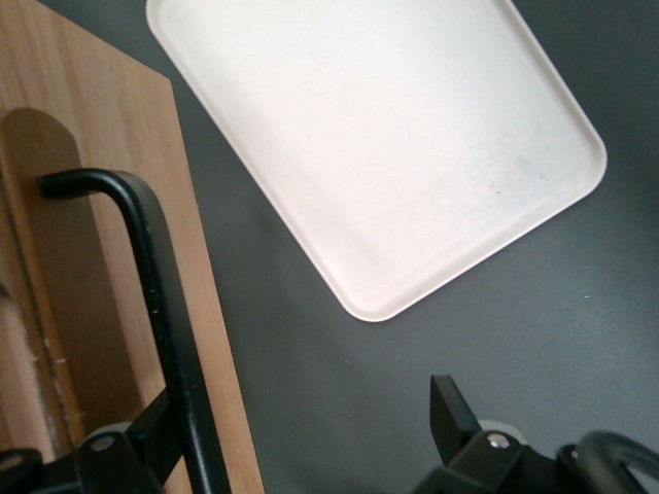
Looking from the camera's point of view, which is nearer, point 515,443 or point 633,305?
point 515,443

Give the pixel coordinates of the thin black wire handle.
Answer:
(153, 289)

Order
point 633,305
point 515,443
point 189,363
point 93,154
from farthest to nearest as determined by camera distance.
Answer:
point 633,305, point 93,154, point 189,363, point 515,443

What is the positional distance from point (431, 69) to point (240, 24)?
7.09 inches

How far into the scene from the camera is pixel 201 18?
367 mm

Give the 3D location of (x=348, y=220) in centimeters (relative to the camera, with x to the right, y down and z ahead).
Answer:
(1.3, -2.5, 37.8)

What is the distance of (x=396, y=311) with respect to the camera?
38.1 centimetres

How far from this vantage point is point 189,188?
0.246m

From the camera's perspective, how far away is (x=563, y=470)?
89mm

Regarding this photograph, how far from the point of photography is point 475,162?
356 mm

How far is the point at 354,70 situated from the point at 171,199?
22.1 cm

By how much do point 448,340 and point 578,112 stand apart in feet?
0.760

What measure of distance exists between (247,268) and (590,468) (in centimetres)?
34.6

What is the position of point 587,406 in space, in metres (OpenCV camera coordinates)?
(0.242, 0.152, 0.376)

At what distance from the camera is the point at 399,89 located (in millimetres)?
355

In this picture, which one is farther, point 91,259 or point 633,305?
point 633,305

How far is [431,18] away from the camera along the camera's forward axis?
343mm

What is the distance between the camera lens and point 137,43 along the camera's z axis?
37.7 centimetres
